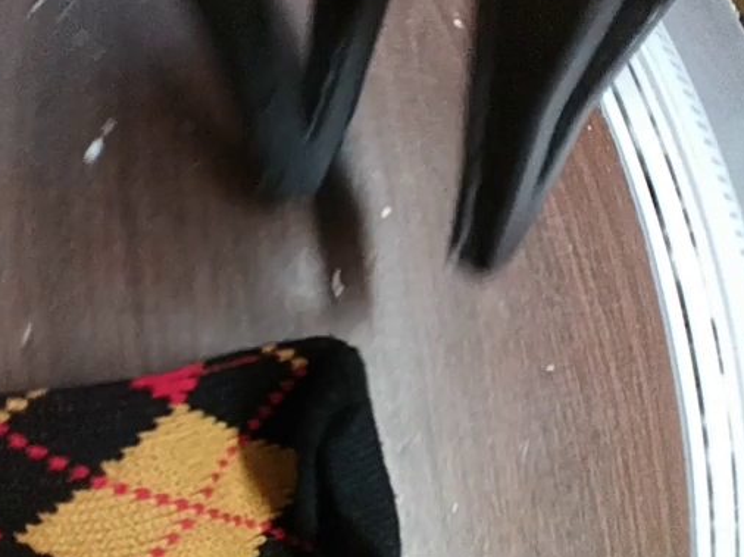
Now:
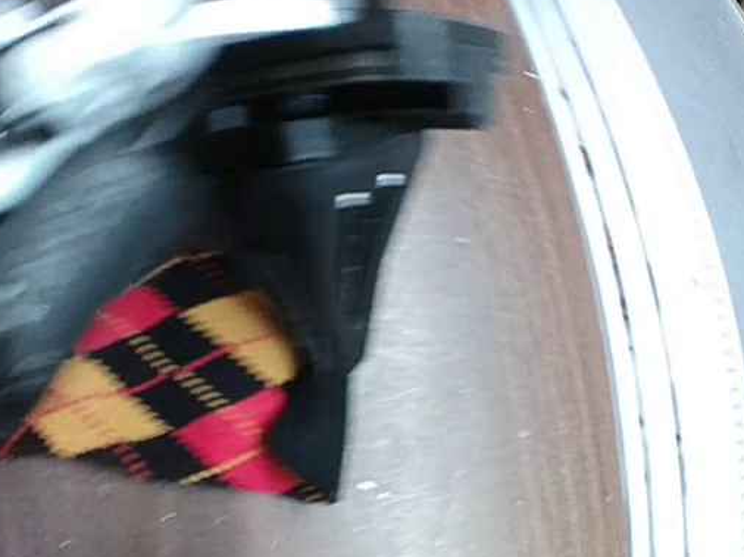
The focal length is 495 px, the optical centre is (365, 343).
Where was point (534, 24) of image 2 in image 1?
out of view
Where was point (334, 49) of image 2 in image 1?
moved
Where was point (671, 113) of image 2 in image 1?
[703, 110]
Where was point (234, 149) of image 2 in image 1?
out of view
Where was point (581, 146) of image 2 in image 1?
[645, 174]
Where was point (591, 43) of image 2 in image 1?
hidden
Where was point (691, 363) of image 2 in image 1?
out of view
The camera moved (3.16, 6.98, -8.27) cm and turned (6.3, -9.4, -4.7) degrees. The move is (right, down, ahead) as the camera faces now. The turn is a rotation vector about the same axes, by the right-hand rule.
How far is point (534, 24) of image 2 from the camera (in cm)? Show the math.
Match in image 1: out of view, so can't triangulate
Depth by eye ≈ 27.0 cm
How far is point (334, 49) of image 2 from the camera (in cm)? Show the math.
Match in image 1: it moved, so can't triangulate
Depth by eye ≈ 7.8 cm
